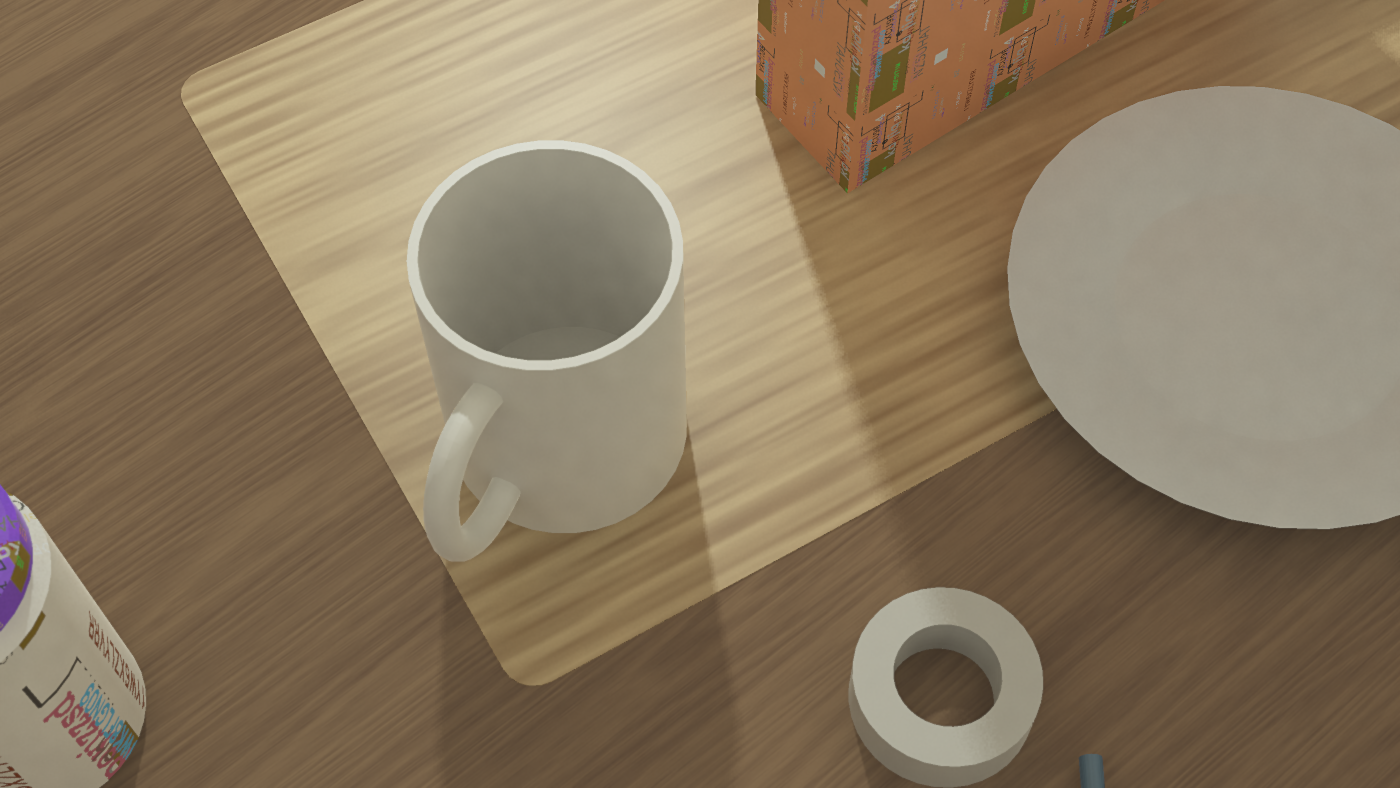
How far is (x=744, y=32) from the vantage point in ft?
2.315

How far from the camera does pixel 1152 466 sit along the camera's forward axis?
0.599m

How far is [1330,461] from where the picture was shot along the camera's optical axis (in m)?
0.605

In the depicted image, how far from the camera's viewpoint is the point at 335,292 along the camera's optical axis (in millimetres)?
650

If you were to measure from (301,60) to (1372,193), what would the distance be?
1.257 ft

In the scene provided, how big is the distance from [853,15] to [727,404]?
131 millimetres

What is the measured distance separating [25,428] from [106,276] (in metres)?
0.062

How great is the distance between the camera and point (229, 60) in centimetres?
70.0

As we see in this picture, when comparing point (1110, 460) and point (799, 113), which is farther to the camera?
point (799, 113)

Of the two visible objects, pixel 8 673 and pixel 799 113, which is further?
pixel 799 113

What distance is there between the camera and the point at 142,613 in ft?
1.943

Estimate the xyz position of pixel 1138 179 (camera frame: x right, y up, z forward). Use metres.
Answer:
(0.151, 0.074, 0.659)

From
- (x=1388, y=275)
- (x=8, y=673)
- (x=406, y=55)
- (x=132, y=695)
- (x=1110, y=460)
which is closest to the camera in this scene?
(x=8, y=673)

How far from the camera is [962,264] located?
65.4 cm

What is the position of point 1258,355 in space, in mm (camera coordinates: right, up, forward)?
(184, 13, 631)

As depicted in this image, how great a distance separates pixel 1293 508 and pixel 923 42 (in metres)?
0.189

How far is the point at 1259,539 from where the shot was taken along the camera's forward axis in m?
0.603
